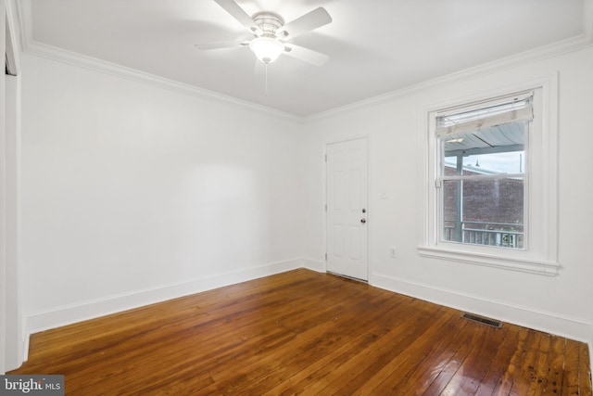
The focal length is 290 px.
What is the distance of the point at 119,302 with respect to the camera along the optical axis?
3.09 meters

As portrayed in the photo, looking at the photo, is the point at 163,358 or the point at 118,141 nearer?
the point at 163,358

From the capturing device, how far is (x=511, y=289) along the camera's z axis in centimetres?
288

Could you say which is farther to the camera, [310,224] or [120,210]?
[310,224]

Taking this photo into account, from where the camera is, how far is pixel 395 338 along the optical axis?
2557 mm

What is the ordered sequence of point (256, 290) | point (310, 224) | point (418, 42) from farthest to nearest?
point (310, 224) → point (256, 290) → point (418, 42)

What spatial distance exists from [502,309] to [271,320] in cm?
233

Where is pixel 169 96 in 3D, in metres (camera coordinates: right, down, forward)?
(-1.53, -1.21, 3.48)

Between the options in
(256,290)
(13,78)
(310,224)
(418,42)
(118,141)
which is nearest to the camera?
(13,78)

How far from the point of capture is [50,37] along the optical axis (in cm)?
250

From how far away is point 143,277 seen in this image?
3271 millimetres

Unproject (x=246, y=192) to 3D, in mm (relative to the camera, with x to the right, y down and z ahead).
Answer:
(-738, -81, 4246)

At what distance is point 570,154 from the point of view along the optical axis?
8.45 feet

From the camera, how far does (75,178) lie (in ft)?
9.34

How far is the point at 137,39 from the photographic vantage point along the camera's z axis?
254 cm

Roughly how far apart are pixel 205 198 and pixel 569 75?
13.0ft

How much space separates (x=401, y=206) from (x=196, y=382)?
2902 mm

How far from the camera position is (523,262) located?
9.20 feet

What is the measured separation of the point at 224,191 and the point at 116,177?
1.31 m

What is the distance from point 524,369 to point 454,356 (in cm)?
45

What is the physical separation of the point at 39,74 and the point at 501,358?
15.2 ft

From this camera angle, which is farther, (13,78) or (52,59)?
(52,59)

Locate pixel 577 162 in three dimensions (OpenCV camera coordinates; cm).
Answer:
(246, -31, 254)
